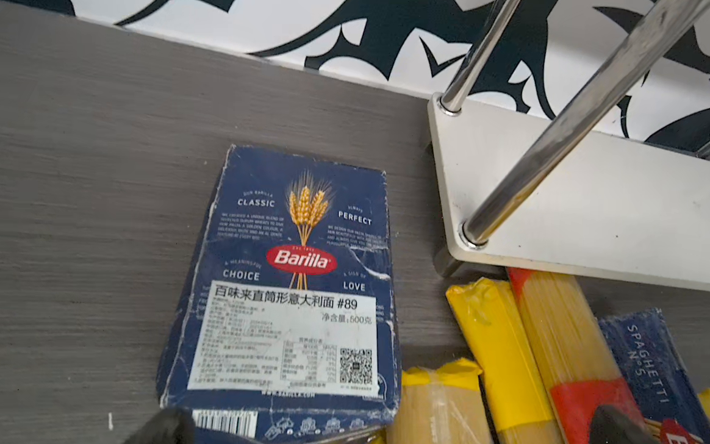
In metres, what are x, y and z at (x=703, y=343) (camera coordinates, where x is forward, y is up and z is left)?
(0.471, -0.137, -0.421)

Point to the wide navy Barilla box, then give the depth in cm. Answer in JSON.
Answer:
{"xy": [291, 280], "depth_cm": 29.9}

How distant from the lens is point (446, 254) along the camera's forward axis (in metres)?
0.409

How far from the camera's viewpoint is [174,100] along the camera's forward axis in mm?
439

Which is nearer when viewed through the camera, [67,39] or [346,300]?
[346,300]

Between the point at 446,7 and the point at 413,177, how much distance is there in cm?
20.9

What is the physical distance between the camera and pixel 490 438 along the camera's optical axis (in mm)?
318

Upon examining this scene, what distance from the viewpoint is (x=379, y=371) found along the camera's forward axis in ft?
0.917

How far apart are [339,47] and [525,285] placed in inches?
14.19

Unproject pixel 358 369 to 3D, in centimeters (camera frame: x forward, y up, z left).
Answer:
(27.7, -9.1, -0.4)

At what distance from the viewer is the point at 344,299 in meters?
0.301

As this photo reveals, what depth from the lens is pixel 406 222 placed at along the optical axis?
1.460 ft

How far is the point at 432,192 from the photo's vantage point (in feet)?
1.565

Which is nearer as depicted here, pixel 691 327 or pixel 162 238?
pixel 162 238

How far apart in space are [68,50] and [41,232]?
20.0 cm

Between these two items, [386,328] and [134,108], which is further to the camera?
[134,108]

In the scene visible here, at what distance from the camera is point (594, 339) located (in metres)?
0.370

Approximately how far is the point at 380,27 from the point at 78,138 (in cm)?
35.1
